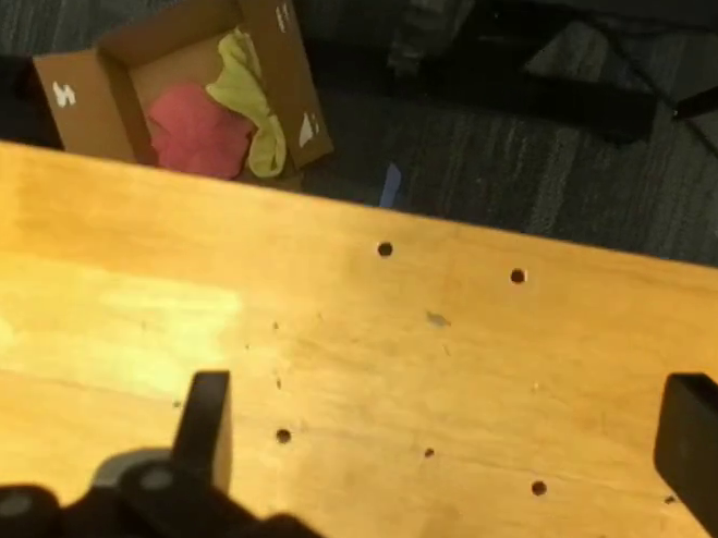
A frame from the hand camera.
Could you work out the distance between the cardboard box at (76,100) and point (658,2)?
94.7 cm

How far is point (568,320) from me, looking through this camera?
49.1 cm

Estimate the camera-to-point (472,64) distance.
138.5 cm

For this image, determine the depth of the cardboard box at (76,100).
120.6 cm

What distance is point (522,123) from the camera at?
139.4 cm

